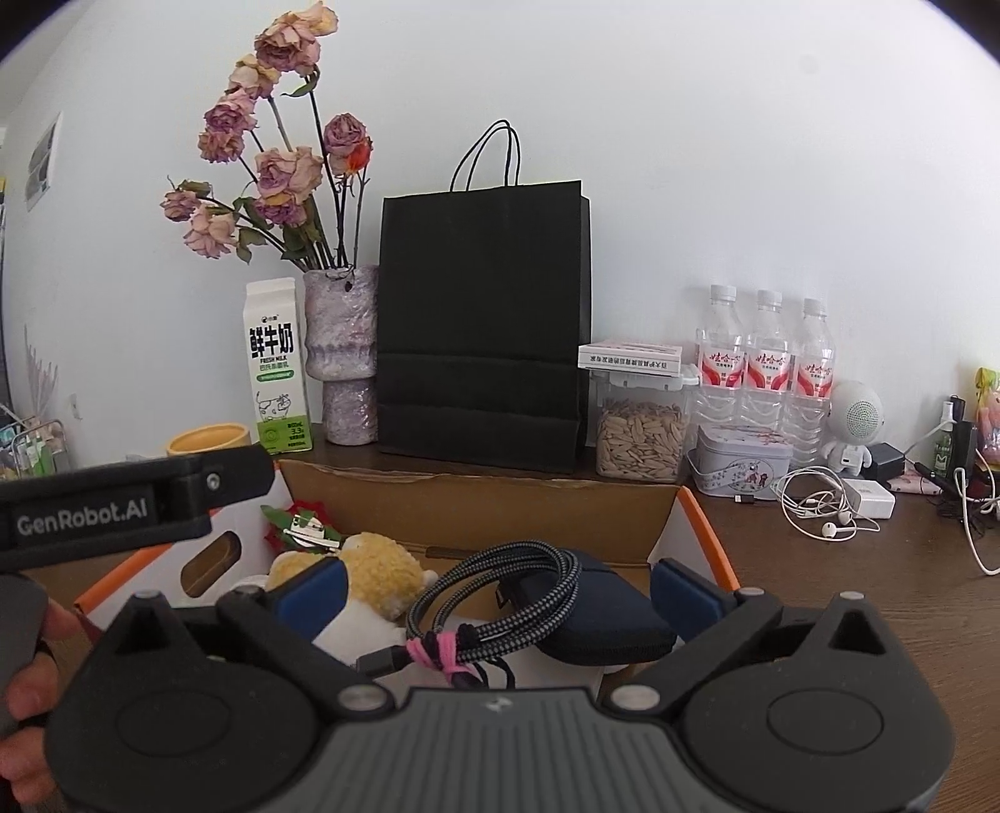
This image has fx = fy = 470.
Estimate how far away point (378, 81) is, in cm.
53.5
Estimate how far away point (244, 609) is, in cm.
7.6
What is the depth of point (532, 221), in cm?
45.9
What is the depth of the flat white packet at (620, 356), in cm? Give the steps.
Actual span: about 9.8 cm
Opposite edges: (578, 352), (681, 363)
Apparent span = sqrt((681 - 578)^2 + (363 - 352)^2) = 104 px
Distance from the camera = focal length * actual span / apparent span = 470 * 9.8 / 104 = 44.3 cm
